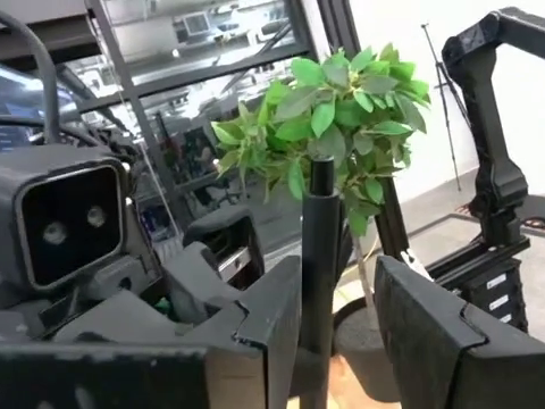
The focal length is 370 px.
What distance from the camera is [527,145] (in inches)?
117.45

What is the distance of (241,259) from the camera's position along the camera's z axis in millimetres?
217

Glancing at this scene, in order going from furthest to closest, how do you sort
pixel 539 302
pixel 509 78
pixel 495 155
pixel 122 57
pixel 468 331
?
1. pixel 122 57
2. pixel 509 78
3. pixel 539 302
4. pixel 495 155
5. pixel 468 331

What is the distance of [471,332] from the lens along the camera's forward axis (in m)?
0.058

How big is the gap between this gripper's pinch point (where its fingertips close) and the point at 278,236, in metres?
3.616

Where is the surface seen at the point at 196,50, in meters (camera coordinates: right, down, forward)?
(-0.688, -1.421, 3.471)

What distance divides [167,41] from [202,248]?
3.665 meters

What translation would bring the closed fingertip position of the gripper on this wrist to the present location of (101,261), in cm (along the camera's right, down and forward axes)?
(-9.2, 0.4, 5.3)

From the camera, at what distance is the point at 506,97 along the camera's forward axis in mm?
2898

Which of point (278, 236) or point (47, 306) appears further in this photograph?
point (278, 236)

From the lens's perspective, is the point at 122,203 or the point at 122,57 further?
the point at 122,57

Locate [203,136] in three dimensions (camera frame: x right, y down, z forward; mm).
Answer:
(-635, -634, 3528)

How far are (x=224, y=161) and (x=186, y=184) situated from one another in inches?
125.69

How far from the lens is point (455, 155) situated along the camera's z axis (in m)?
3.794

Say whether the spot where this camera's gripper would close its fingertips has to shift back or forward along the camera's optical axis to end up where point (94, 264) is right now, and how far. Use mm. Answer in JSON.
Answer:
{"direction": "forward", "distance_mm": 51}

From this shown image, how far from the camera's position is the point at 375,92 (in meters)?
0.337

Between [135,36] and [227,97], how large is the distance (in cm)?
92.0

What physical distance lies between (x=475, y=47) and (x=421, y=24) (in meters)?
2.994

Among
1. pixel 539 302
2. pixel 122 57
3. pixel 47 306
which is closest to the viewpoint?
pixel 47 306

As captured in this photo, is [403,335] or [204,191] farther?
[204,191]

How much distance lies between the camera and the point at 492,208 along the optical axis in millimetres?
660

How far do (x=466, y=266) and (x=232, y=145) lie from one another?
1.623 feet

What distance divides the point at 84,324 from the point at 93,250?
0.099ft

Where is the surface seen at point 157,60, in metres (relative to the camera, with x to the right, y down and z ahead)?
(-1.023, -1.286, 3.395)

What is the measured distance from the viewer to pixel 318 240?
103 millimetres

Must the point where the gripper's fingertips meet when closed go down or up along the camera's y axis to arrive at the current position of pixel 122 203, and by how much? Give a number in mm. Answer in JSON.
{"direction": "up", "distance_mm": 20}

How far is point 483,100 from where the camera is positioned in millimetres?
615
